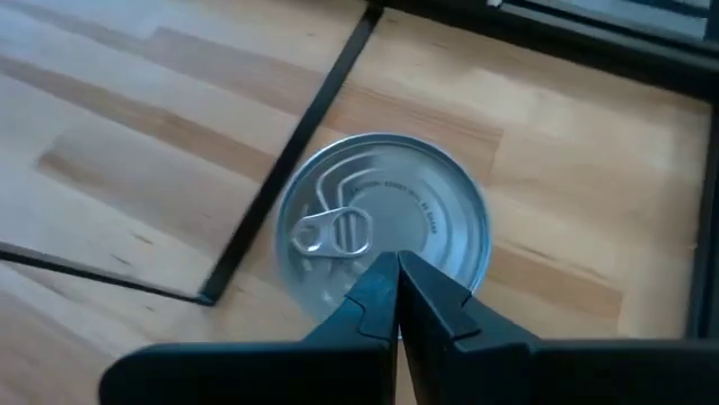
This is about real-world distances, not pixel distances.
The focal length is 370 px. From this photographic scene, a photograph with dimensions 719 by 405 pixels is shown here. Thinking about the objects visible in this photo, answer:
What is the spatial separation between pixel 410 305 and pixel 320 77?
0.563ft

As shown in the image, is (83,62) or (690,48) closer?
(690,48)

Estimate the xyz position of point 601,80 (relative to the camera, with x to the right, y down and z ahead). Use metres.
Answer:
(0.137, -0.072, 0.211)

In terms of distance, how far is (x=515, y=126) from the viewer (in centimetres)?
20.2

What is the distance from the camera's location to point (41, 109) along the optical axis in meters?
0.21

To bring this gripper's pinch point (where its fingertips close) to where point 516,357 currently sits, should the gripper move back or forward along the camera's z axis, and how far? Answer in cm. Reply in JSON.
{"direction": "back", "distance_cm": 7.0}

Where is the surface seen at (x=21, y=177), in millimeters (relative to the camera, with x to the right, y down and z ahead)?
(-190, -14, 199)

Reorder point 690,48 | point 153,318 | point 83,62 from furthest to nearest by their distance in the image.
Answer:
point 83,62 → point 690,48 → point 153,318

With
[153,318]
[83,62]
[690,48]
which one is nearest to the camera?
[153,318]

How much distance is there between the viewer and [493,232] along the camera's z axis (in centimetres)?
18.0

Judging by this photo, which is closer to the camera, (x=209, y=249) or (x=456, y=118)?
(x=209, y=249)

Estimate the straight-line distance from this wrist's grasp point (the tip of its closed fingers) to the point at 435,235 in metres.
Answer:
0.04

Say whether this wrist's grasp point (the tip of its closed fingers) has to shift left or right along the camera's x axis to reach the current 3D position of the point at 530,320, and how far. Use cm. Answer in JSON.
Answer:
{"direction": "right", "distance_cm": 6.4}

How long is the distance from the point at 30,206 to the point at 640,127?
0.33m

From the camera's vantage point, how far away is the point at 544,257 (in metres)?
0.17

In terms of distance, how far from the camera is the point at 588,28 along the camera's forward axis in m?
0.20

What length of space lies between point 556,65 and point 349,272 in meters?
0.18

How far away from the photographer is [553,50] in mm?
216

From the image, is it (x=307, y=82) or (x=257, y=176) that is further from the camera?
(x=307, y=82)

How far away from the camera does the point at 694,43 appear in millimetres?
195

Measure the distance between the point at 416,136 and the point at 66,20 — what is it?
246 millimetres

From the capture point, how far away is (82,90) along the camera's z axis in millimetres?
219

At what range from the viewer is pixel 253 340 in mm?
165

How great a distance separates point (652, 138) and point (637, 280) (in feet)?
0.27

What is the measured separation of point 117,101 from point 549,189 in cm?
25.1

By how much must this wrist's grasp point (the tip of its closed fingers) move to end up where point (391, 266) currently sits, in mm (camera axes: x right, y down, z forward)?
(-4, -3, -18)

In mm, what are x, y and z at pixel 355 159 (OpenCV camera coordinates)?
(-5, -19, 155)
